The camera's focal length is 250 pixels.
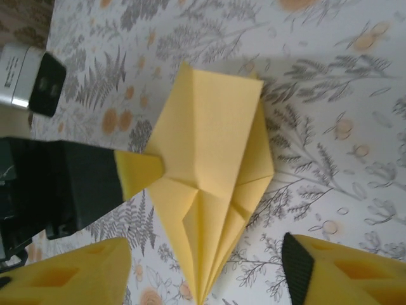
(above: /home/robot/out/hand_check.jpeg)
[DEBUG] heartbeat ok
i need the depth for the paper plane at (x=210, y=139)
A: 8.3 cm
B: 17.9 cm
B: 17.9 cm
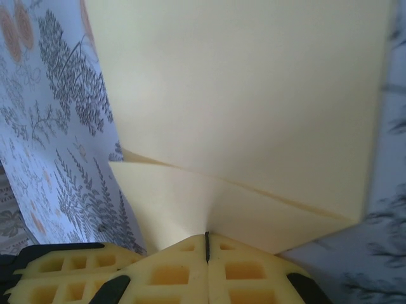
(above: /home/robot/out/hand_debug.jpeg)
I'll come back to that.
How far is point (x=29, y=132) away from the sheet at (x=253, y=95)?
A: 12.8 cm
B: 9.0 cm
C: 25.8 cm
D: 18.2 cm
C: 25.8 cm
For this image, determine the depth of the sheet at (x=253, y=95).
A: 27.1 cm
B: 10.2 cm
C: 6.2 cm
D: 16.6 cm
C: 6.2 cm
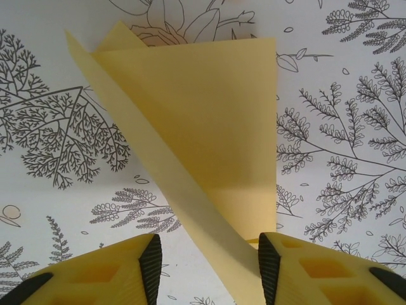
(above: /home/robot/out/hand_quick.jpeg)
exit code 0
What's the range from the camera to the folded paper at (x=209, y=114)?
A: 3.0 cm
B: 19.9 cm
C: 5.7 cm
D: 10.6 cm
D: 10.6 cm
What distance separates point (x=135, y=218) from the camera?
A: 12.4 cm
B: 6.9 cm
A: 12.4 cm
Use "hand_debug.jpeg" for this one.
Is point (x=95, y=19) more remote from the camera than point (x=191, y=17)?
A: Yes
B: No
A: Yes
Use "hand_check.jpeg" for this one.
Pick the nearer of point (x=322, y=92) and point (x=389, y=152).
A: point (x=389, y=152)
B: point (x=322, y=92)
A: point (x=389, y=152)
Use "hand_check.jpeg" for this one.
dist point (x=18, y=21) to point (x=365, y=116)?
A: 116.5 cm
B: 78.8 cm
B: 78.8 cm
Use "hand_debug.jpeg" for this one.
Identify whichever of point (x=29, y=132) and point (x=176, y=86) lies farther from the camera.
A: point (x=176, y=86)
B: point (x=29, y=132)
B: point (x=29, y=132)
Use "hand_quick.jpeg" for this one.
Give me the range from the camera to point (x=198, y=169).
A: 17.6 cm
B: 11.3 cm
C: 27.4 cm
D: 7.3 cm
B: 11.3 cm
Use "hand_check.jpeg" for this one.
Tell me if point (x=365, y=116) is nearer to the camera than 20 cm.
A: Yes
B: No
A: Yes
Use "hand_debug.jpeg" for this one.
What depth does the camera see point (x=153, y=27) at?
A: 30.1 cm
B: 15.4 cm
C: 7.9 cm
C: 7.9 cm
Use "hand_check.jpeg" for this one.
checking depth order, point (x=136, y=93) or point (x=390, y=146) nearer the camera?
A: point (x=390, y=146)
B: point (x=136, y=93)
A: point (x=390, y=146)
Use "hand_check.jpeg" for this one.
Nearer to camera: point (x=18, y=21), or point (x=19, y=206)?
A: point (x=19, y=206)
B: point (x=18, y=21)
A: point (x=19, y=206)
